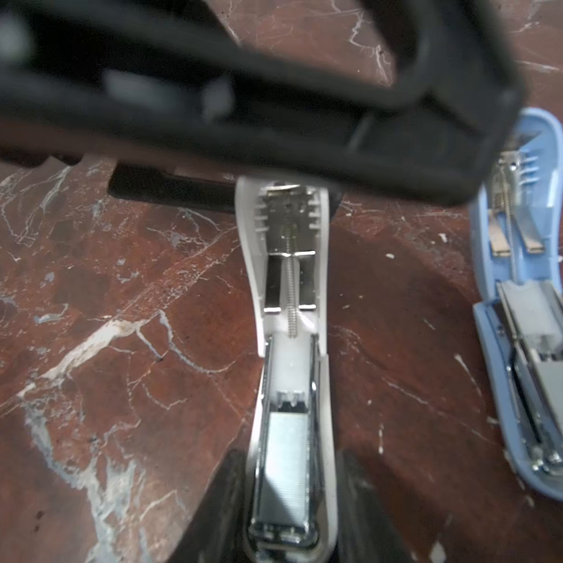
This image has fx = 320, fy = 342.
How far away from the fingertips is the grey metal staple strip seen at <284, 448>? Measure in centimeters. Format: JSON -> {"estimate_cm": 0.9}
